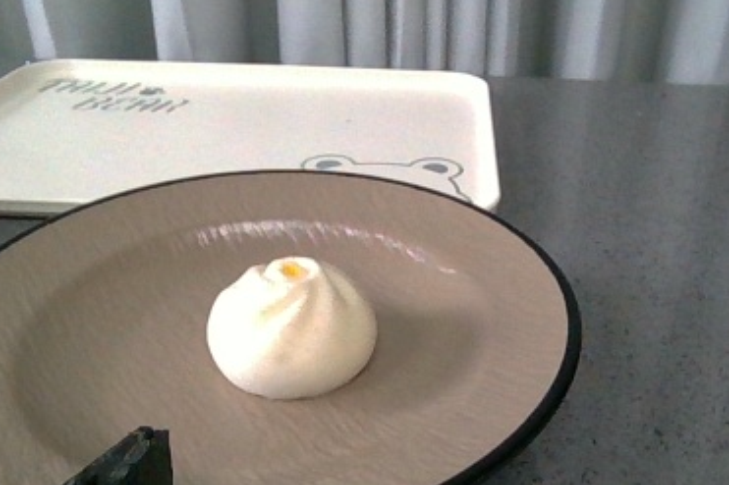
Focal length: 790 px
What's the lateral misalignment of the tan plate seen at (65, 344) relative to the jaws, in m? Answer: left 0.132
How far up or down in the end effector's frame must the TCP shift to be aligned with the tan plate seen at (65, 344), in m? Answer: down 0.091
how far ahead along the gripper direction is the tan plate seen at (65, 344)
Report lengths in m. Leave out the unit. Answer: 0.154
